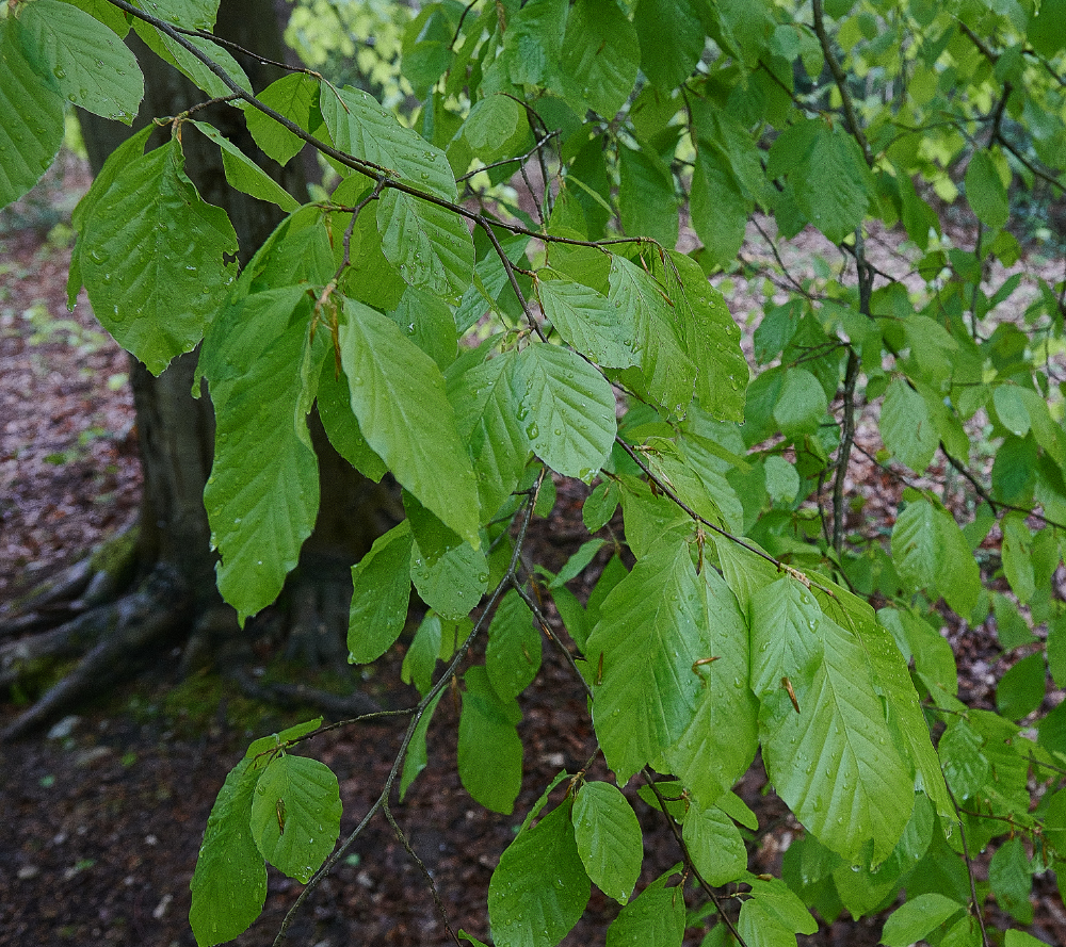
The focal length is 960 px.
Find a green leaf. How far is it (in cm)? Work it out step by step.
Pixel: (260, 450)
Opposite edges: (254, 613), (260, 293)
Apparent span = √((260 − 254)² + (613 − 293)²) = 320 px
Physical span ≈ 9.0 cm
Distance from the camera = focal length × physical span / apparent span = 960 × 9.0 / 320 = 27.0 cm
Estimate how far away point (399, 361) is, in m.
0.272
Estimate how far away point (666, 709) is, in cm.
30.8
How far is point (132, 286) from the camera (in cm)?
31.5
